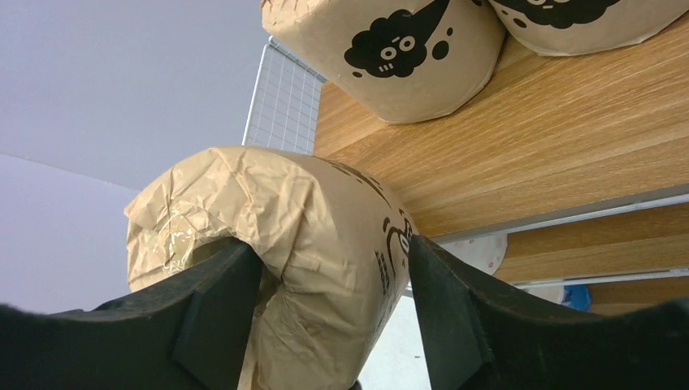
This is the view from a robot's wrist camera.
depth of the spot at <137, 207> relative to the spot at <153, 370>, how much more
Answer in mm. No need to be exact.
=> Around 74 mm
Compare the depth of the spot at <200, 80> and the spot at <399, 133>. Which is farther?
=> The spot at <200, 80>
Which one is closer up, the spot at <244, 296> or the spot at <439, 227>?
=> The spot at <244, 296>
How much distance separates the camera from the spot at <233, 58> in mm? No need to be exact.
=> Around 557 mm
